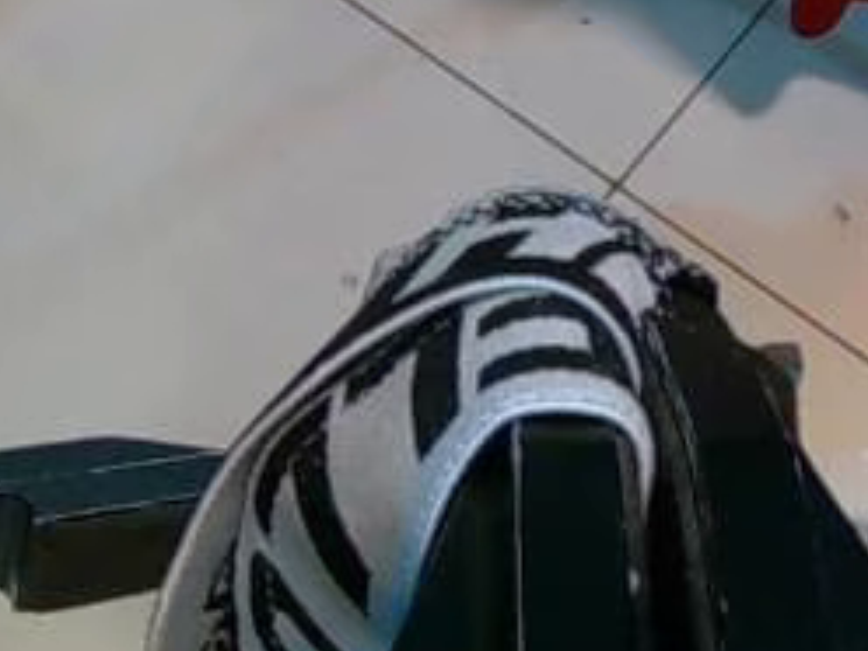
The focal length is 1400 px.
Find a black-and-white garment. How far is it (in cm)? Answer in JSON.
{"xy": [491, 323], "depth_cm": 9.7}
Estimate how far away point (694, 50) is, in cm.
94.9
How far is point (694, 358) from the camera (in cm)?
9.6
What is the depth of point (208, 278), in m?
0.920
